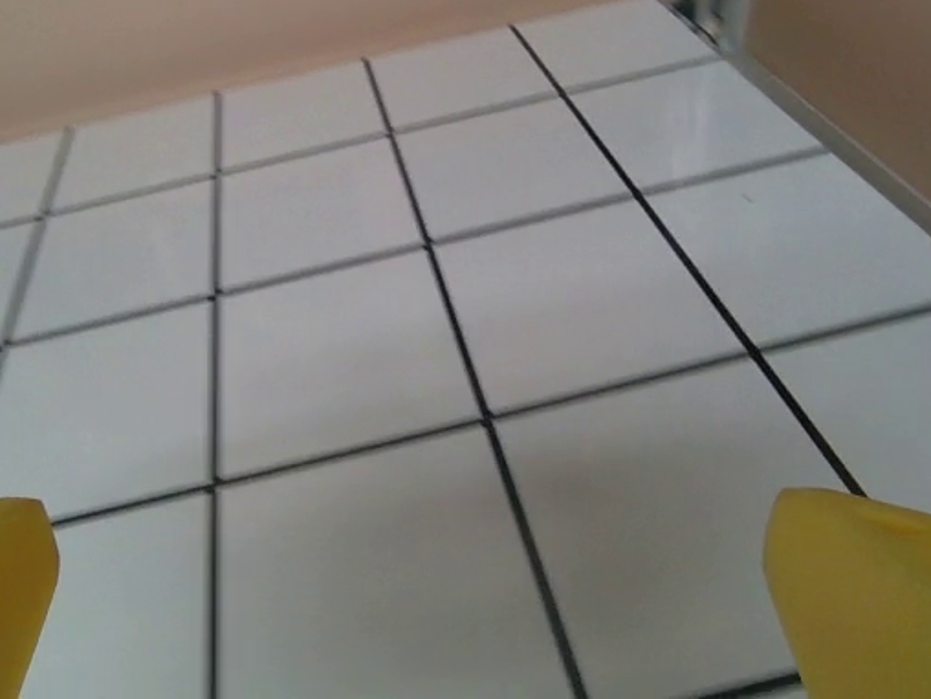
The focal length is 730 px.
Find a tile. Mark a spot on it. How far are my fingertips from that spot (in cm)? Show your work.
Where the fingertips would meet: at (405, 533), depth ~ 9.3 cm
Tile: at (376, 575), depth ~ 22.3 cm
Ahead = object depth - fingertip depth = 22.3 - 9.3 = 13.0 cm
Right of the fingertips ~ -0.6 cm
Down from the fingertips ~ 6.1 cm
Total distance = sqrt(ahead**2 + right**2 + down**2) = sqrt(13.0**2 + (-0.6)**2 + 6.1**2) = 14.4 cm
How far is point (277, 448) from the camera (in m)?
0.263
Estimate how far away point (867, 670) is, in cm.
7.4
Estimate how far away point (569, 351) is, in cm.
27.5
